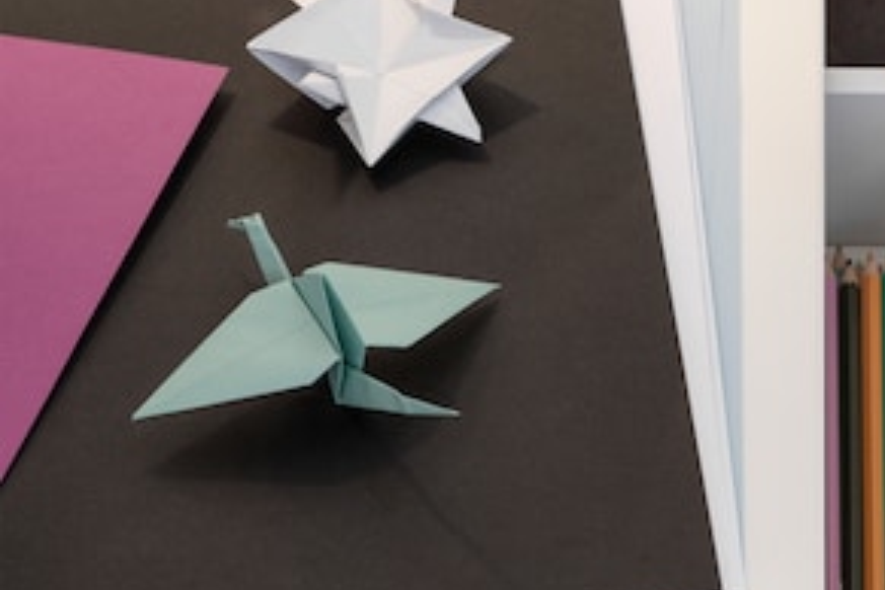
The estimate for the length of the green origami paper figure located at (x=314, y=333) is 0.15m.
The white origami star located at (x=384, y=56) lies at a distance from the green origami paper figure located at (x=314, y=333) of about 0.17m.
